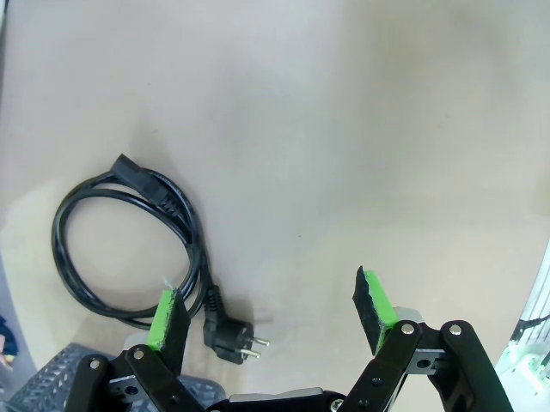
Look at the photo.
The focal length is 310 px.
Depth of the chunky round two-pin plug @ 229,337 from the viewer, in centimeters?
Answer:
23.4 centimeters.
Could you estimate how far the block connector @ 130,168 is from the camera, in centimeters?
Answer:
19.9 centimeters.
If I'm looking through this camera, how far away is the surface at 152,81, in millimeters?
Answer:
211 millimeters.
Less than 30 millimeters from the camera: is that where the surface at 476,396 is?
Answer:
No.
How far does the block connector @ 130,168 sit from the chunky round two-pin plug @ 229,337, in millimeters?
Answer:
150 millimeters.
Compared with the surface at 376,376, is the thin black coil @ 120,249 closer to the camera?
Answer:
No.
